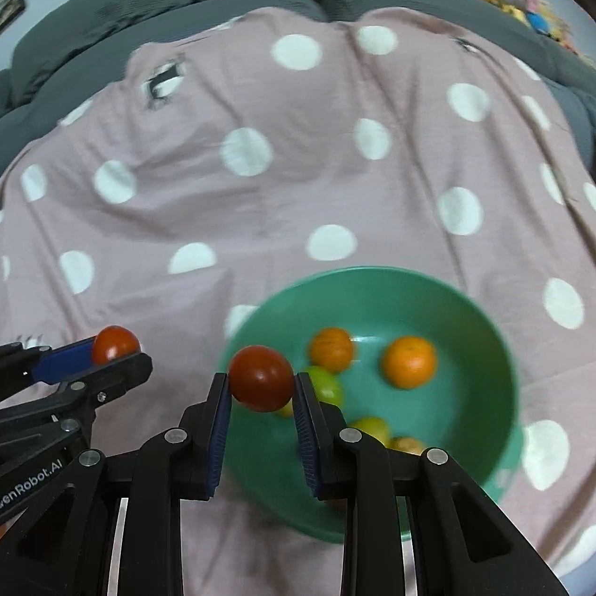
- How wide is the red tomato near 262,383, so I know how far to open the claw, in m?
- I'd say 0.026 m.
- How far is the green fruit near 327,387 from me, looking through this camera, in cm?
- Approximately 21.6 cm.
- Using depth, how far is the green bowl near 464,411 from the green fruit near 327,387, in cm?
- Close to 11.9 cm.
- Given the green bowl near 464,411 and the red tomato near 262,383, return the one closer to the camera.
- The red tomato sits closer.
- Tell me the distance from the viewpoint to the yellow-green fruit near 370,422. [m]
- It's 0.186 m away.
